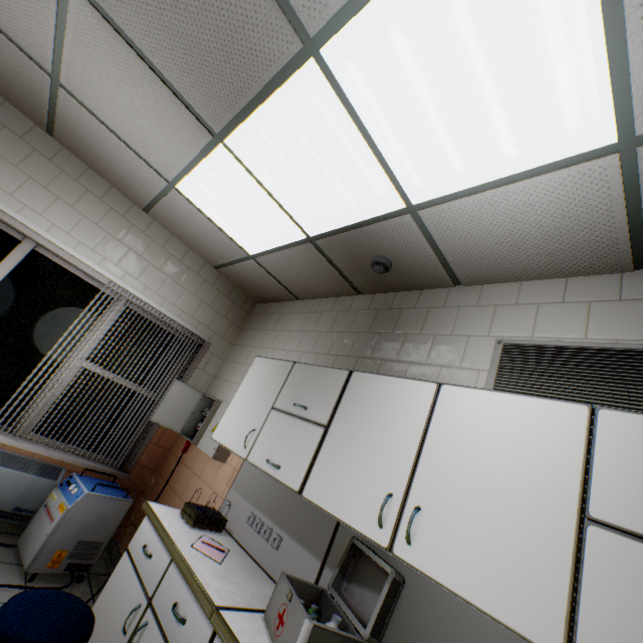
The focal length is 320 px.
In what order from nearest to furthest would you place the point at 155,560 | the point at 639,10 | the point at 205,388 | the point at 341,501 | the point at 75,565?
the point at 639,10 → the point at 341,501 → the point at 155,560 → the point at 75,565 → the point at 205,388

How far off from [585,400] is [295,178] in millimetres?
2127

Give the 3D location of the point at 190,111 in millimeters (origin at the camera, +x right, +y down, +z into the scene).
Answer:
(-872, -1400, 2139)

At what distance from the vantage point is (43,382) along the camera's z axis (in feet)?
10.7

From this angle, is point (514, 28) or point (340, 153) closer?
point (514, 28)

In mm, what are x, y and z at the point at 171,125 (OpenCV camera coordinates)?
(-1081, -1414, 2314)

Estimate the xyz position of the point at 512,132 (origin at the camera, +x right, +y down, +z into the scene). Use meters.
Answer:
(0.86, -0.85, 1.44)

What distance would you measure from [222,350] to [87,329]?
151 centimetres

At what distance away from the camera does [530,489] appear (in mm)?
1175

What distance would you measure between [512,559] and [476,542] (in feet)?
0.39

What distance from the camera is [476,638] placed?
1.34 m

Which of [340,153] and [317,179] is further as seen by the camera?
[317,179]

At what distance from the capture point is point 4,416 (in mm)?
2842

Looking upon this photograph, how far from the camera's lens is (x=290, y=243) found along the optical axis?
3002 mm

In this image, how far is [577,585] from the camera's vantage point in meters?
0.98

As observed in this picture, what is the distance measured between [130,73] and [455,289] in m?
2.68

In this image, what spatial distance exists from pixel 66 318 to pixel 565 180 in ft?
14.2

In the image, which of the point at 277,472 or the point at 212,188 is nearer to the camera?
the point at 277,472

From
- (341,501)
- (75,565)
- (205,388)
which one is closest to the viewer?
(341,501)

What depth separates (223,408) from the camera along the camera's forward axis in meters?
3.35

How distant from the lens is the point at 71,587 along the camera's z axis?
8.80 feet

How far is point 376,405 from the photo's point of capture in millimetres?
1821

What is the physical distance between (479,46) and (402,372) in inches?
72.0
